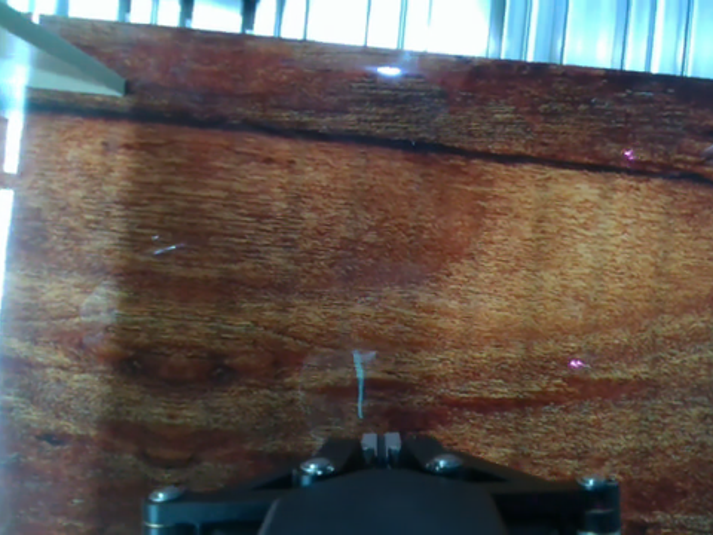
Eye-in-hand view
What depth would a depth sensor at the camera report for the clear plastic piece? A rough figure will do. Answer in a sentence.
The clear plastic piece appears at a camera distance of 46 centimeters.
